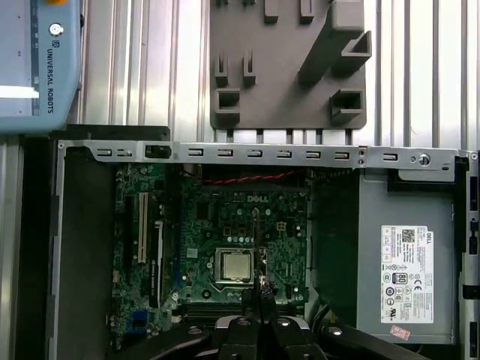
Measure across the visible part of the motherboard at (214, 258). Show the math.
Actual span ≈ 24.3 cm
Edges: (114, 256), (306, 261)
Span in pixels = √((306 − 114)² + (261 − 256)²) = 192 px
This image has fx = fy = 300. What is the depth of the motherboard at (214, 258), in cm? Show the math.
Distance = focal length × actual span / span in pixels = 300 × 24.3 / 192 = 38.0 cm
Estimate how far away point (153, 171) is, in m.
0.377
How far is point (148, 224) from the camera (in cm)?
36.5
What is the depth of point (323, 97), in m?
0.391
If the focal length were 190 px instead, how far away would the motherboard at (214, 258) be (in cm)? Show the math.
Distance = focal length × actual span / span in pixels = 190 × 24.3 / 192 = 24.0 cm
